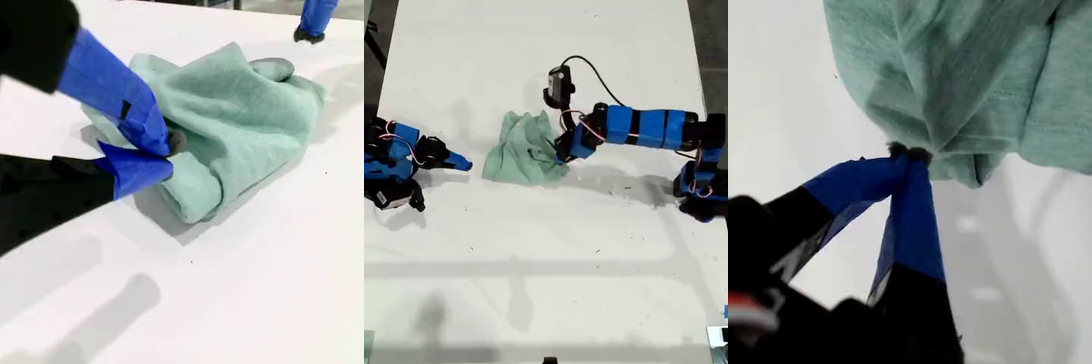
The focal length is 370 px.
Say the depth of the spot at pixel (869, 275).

26.4 cm

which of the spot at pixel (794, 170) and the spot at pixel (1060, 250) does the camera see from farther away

the spot at pixel (794, 170)

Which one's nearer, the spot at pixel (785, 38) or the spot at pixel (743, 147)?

the spot at pixel (785, 38)

